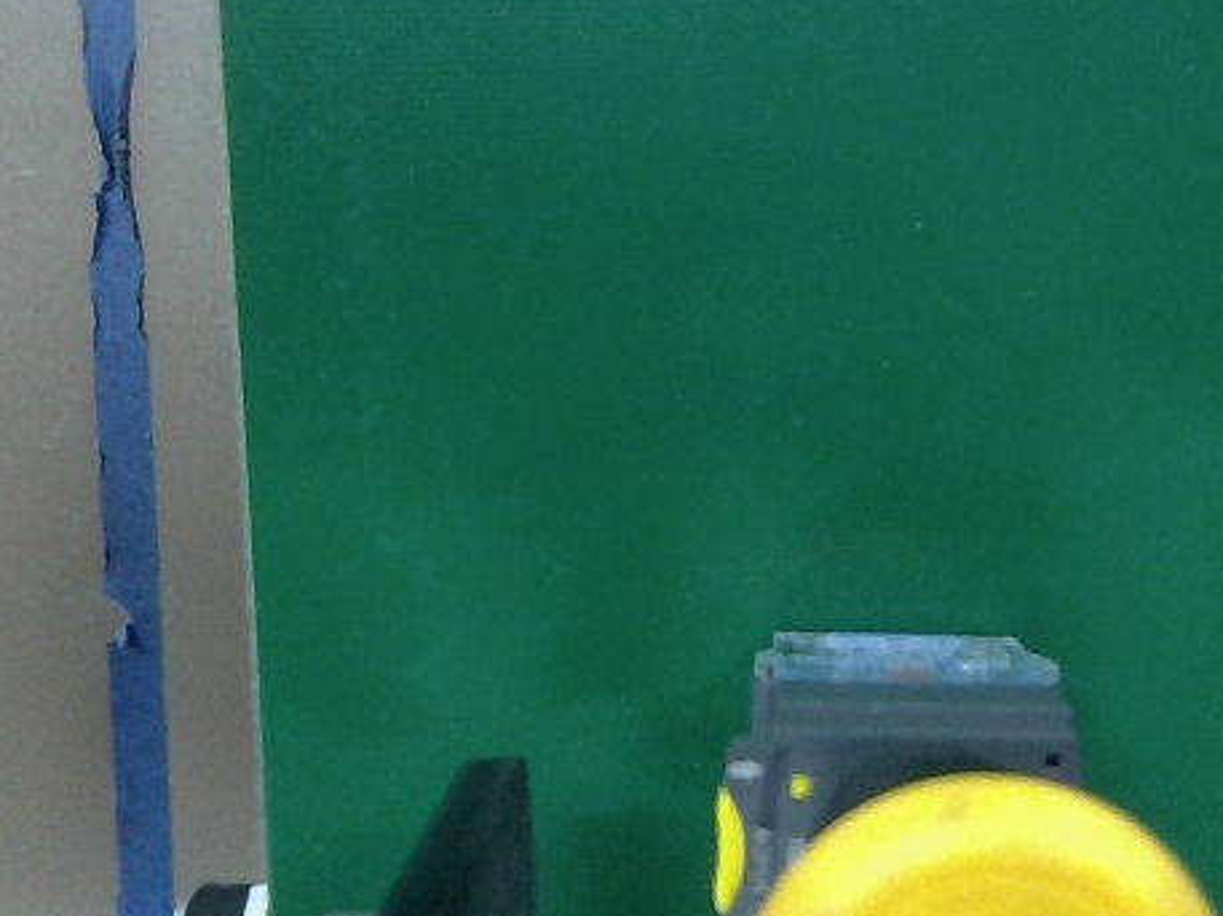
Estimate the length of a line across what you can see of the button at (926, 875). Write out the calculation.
True size ≈ 4.4 cm
Endpoints: (780, 875), (1192, 875)
Apparent size = 1192 - 780 = 412 px
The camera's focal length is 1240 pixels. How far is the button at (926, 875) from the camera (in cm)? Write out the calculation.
Depth = focal length · true size / apparent size = 1240 · 4.4 / 412 = 13.2 cm
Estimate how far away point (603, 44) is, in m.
0.16
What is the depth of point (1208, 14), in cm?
16.3
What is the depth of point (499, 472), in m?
0.16
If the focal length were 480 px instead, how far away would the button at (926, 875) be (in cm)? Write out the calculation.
Depth = focal length · true size / apparent size = 480 · 4.4 / 412 = 5.1 cm
